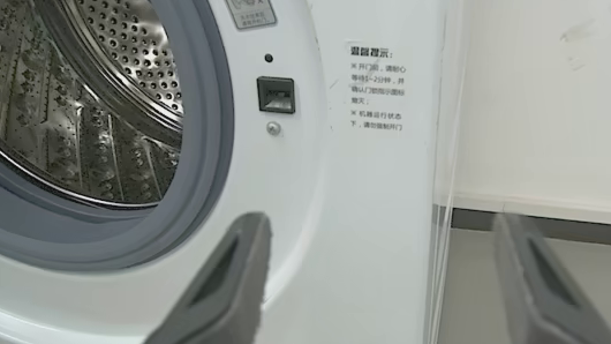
**Question:** Check whether the distance from the camera to point (x=425, y=285) is below 28 in.
A. No B. Yes
**Answer:** B

**Question:** If I'm looking through this camera, how far away is point (x=203, y=102)?
A. 14.5 in B. 6.9 in C. 3.3 in
**Answer:** A

**Question:** Can you tell how much farther the camera is from point (x=23, y=234) than from point (x=254, y=67)?
A. 12.1 in B. 5.8 in
**Answer:** B

**Question:** how far away is point (x=146, y=266) from the camera in this shot
A. 10.1 in B. 33.3 in C. 18.3 in
**Answer:** C

**Question:** Camera distance of point (x=551, y=343)?
A. 3.2 in B. 6.4 in C. 26.8 in D. 13.1 in
**Answer:** A

